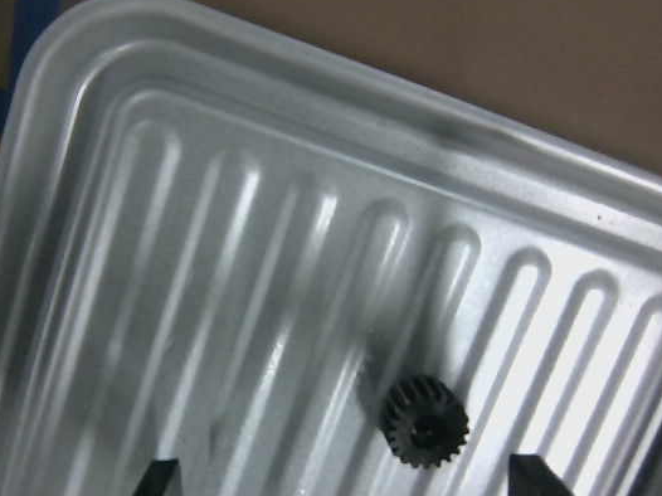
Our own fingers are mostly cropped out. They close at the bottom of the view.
how far left right up down to get on the small toothed gear
(in metres) Move the gripper 0.020 metres right and 0.020 metres up.
